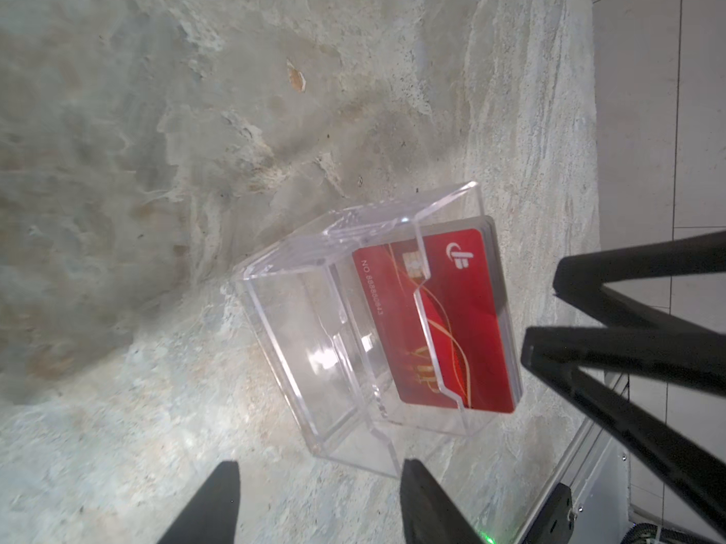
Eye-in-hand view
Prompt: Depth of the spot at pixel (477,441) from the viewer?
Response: 29.3 cm

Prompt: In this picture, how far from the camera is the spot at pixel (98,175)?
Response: 10.4 cm

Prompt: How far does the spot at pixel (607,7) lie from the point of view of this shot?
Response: 42.3 cm

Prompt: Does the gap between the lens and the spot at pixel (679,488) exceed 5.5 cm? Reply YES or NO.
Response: YES

